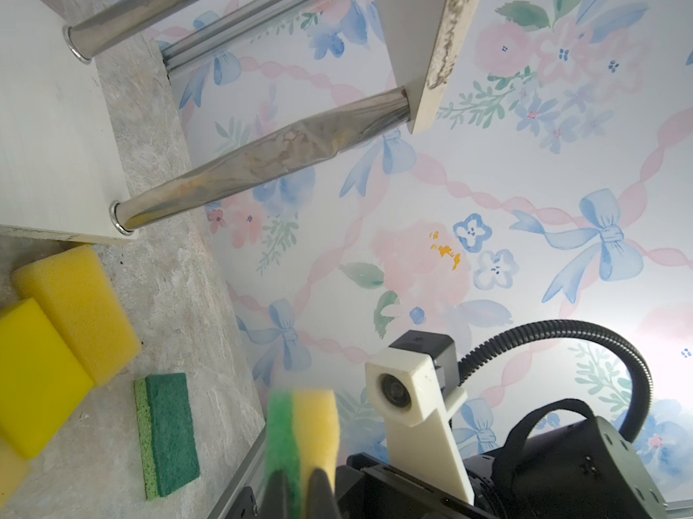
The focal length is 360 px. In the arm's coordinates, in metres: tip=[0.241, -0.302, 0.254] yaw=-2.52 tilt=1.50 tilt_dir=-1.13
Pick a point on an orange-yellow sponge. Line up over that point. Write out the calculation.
Orange-yellow sponge: pixel (82, 313)
Going straight down, the gripper lands: left of the image
Error right in the image ≈ 0.033 m
Error up in the image ≈ 0.192 m
Image right, in the arm's axes = (cos(yaw), sin(yaw)) = (cos(-2.52), sin(-2.52)) = (-0.813, -0.582)
Image up, in the arm's axes = (-sin(yaw), cos(yaw)) = (0.582, -0.813)
Move = error right · image right + error up · image up = 0.033 · (-0.813, -0.582) + 0.192 · (0.582, -0.813) = (0.085, -0.175) m
Target = tip + move = (0.241, -0.302) + (0.085, -0.175) = (0.326, -0.477) m
Length of the move = √(0.085² + (-0.175)²) = 0.195 m
Already lined up (within 0.02 m)? 0.195 ≥ 0.02, so no
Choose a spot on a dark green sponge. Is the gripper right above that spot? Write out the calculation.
Dark green sponge: pixel (167, 433)
Going straight down, the gripper lands: left of the image
Error right in the image ≈ 0.186 m
Error up in the image ≈ 0.172 m
Image right, in the arm's axes = (cos(yaw), sin(yaw)) = (cos(-2.52), sin(-2.52)) = (-0.813, -0.582)
Image up, in the arm's axes = (-sin(yaw), cos(yaw)) = (0.582, -0.813)
Move = error right · image right + error up · image up = 0.186 · (-0.813, -0.582) + 0.172 · (0.582, -0.813) = (-0.051, -0.248) m
Target = tip + move = (0.241, -0.302) + (-0.051, -0.248) = (0.190, -0.550) m
Length of the move = √((-0.051)² + (-0.248)²) = 0.253 m
Lined up (within 0.02 m)? 0.253 ≥ 0.02, so no
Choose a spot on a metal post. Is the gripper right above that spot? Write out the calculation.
Metal post: pixel (263, 163)
Going straight down, the gripper lands: left of the image
Error right in the image ≈ 0.000 m
Error up in the image ≈ 0.252 m
Image right, in the arm's axes = (cos(yaw), sin(yaw)) = (cos(-2.52), sin(-2.52)) = (-0.813, -0.582)
Image up, in the arm's axes = (-sin(yaw), cos(yaw)) = (0.582, -0.813)
Move = error right · image right + error up · image up = 0.000 · (-0.813, -0.582) + 0.252 · (0.582, -0.813) = (0.147, -0.205) m
Target = tip + move = (0.241, -0.302) + (0.147, -0.205) = (0.388, -0.507) m
Length of the move = √(0.147² + (-0.205)²) = 0.252 m
Lined up (within 0.02 m)? 0.252 ≥ 0.02, so no
